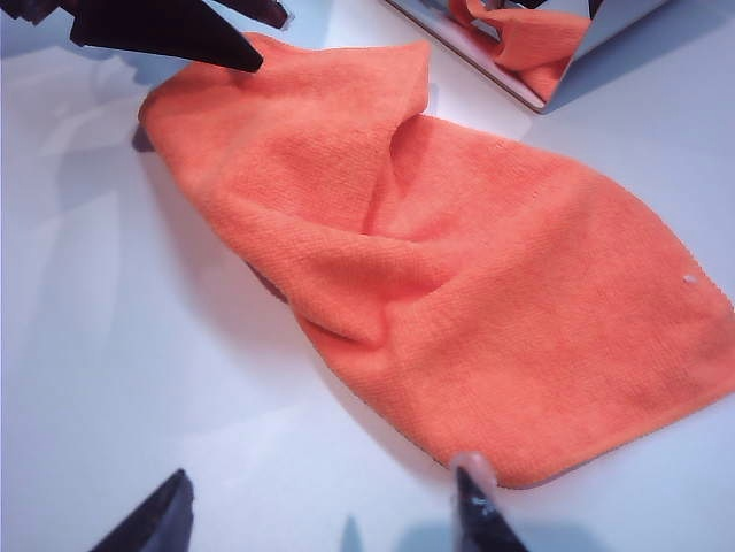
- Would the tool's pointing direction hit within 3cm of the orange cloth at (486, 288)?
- No.
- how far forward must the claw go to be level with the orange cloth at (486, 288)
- Still 0.118m.
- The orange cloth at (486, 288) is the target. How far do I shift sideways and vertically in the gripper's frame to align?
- Go 0.052m right and 0.035m down.
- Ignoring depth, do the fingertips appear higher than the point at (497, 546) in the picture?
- Yes.
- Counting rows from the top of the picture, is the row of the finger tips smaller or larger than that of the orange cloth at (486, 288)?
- The row number is larger for the finger tips.
